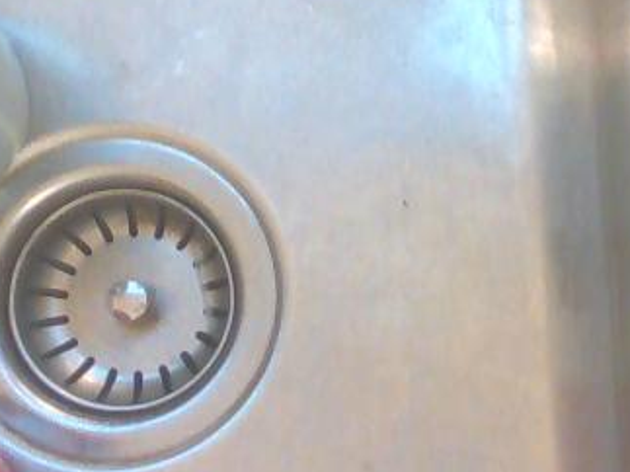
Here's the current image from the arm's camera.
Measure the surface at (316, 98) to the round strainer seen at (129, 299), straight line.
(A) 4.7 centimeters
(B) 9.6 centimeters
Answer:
(B) 9.6 centimeters
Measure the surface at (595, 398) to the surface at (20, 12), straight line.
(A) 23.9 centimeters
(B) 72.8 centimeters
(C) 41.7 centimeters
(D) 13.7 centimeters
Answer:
(A) 23.9 centimeters
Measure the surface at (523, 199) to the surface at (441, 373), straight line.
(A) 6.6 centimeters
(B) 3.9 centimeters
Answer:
(A) 6.6 centimeters
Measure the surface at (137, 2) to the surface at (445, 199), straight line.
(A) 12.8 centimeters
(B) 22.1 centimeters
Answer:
(A) 12.8 centimeters
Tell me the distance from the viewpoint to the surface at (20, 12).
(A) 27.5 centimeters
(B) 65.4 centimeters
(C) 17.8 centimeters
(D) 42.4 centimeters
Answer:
(D) 42.4 centimeters
